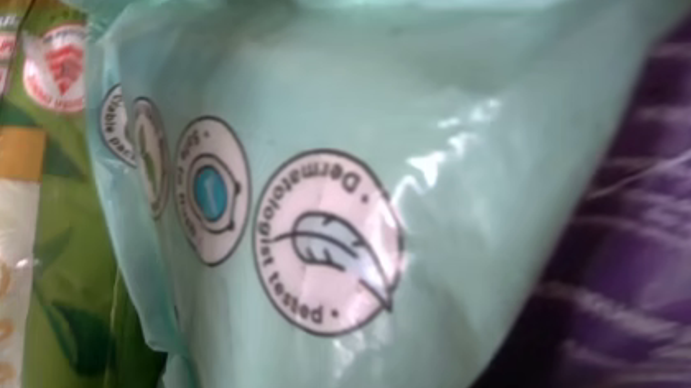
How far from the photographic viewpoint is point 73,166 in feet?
0.267

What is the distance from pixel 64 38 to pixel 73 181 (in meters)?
0.023

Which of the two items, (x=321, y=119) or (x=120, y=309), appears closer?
(x=321, y=119)

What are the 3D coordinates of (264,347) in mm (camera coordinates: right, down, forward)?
(-10, 18, 61)

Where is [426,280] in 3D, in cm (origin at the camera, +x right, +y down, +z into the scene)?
(0.9, 1.0, 6.2)

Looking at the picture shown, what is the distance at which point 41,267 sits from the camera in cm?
7.9

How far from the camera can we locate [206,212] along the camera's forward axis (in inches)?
2.52

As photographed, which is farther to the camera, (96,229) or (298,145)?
(96,229)

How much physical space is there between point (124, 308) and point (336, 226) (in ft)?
0.151

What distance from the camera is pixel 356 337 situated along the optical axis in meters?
0.061

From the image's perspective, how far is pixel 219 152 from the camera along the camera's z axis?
2.49 inches

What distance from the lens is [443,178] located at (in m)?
0.061

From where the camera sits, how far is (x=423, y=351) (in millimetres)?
63

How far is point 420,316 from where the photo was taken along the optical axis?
0.204 ft

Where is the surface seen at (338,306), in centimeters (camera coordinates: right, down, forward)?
(-0.1, 1.3, 6.1)

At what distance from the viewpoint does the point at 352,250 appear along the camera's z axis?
2.38 inches

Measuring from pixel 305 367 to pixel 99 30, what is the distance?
0.062m

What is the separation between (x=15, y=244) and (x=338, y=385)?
0.056 meters

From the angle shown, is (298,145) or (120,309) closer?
(298,145)

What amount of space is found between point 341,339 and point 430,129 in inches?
1.01

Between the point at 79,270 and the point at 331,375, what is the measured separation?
0.153 ft
